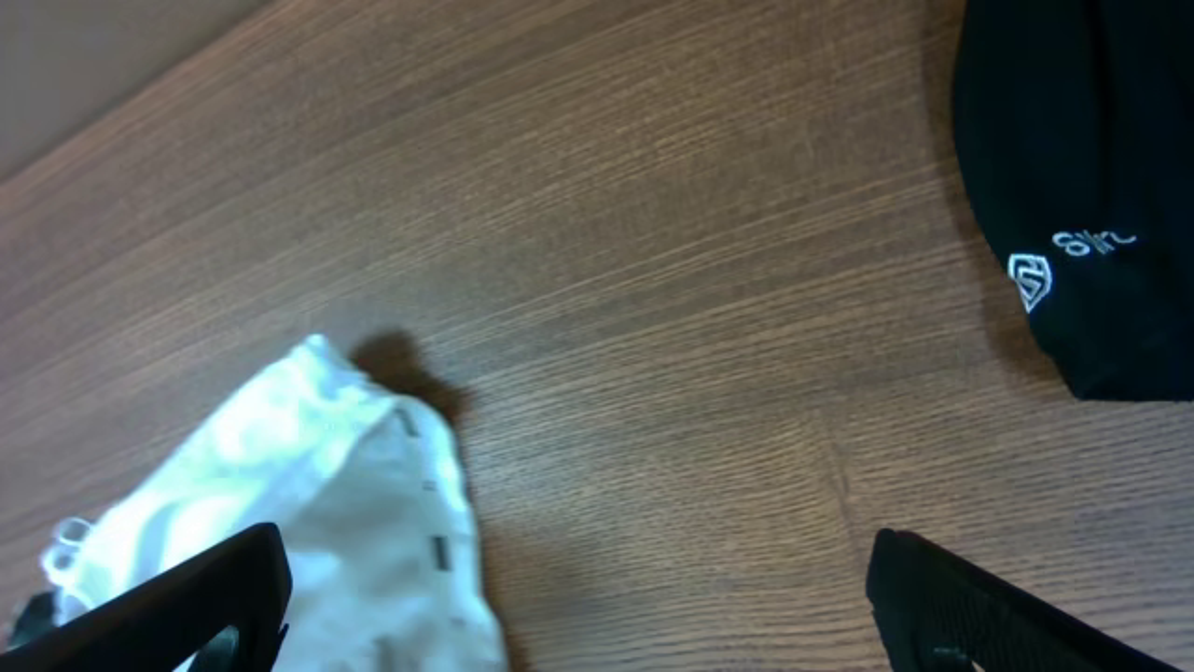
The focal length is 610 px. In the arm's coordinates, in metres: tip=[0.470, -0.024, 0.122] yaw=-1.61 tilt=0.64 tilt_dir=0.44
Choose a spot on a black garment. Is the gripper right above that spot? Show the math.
Black garment: at (1075, 66)
Spot straight below the gripper: (710, 475)
Error right in the picture ~ 0.115 m
Error up in the picture ~ 0.128 m
Picture right, in the arm's axes = (cos(yaw), sin(yaw)) = (cos(-1.61), sin(-1.61)) = (-0.039, -0.999)
Picture up, in the arm's axes = (-sin(yaw), cos(yaw)) = (0.999, -0.039)
Move = error right * picture right + error up * picture up = 0.115 * (-0.039, -0.999) + 0.128 * (0.999, -0.039) = (0.123, -0.120) m
Goal = tip + move = (0.470, -0.024) + (0.123, -0.120) = (0.593, -0.144) m
Distance to move = sqrt(0.123**2 + (-0.120)**2) = 0.172 m
Lined up (within 0.02 m)? 0.172 >= 0.02, so no
